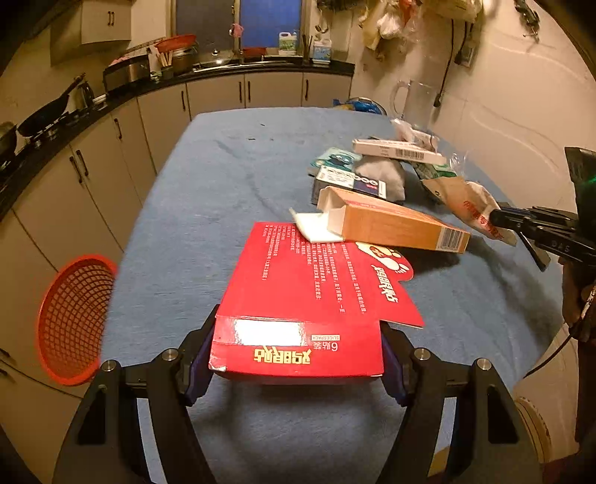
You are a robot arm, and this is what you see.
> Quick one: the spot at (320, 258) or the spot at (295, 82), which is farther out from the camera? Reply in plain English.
Farther: the spot at (295, 82)
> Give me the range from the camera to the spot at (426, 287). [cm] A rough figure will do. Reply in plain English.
Somewhere near 19 cm.
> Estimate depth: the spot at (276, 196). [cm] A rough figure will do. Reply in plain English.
26 cm, roughly.
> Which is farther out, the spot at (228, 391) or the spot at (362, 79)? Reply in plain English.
I think the spot at (362, 79).
